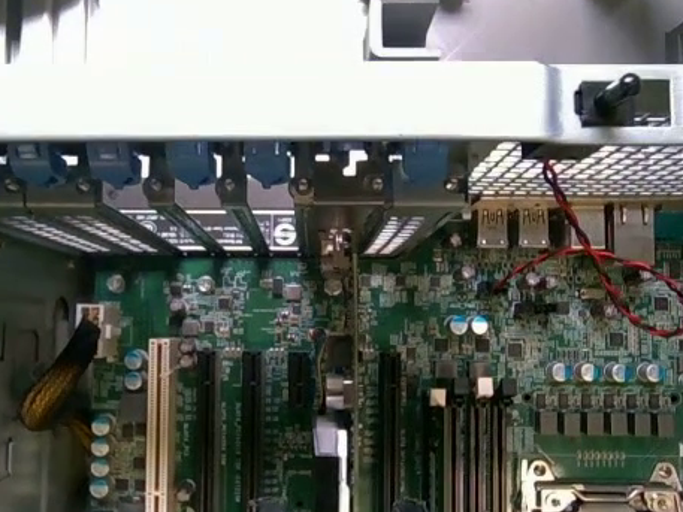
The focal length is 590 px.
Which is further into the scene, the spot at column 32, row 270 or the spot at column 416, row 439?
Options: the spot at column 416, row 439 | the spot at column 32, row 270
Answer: the spot at column 416, row 439
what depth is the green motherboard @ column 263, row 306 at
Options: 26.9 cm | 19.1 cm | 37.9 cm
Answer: 26.9 cm
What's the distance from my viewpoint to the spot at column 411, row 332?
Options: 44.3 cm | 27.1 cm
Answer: 27.1 cm
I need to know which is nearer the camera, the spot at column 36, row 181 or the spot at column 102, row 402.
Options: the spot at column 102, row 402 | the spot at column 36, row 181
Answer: the spot at column 36, row 181
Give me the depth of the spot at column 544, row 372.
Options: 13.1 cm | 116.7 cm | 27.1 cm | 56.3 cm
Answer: 27.1 cm
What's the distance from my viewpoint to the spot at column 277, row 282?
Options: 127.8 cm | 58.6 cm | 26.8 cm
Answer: 26.8 cm
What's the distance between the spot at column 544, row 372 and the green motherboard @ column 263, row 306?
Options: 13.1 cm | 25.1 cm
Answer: 13.1 cm
